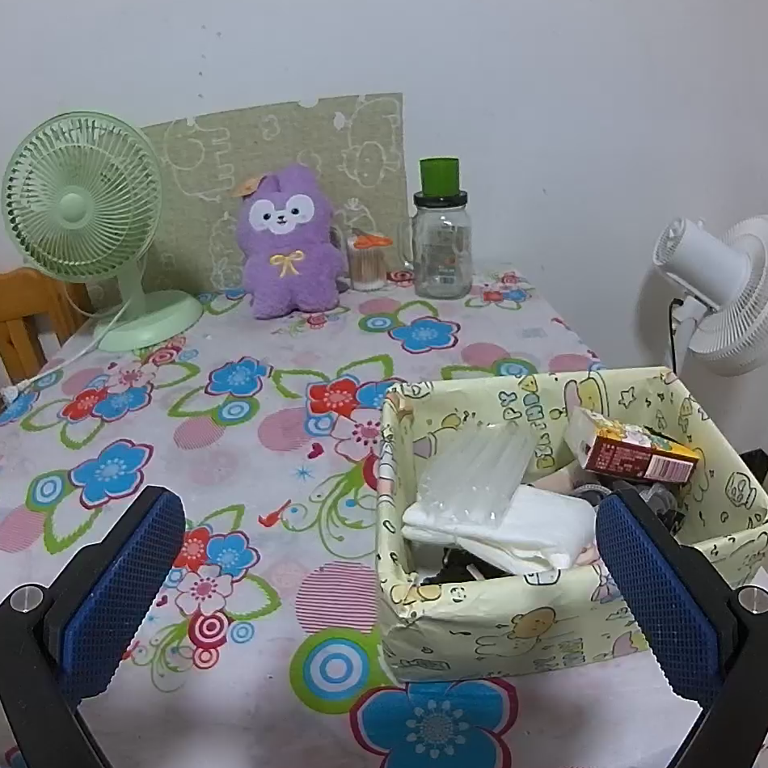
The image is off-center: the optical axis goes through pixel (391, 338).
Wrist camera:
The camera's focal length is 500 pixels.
Determine the 3D coordinates of the purple plush in the camera frame, defined as x right, y up, z backward, and express them in mm.
-143, 158, -647
What is the 3D position of the green desk fan relative to the camera, given as x, y, z in mm with axes x right, y up, z backward?
-357, 192, -474
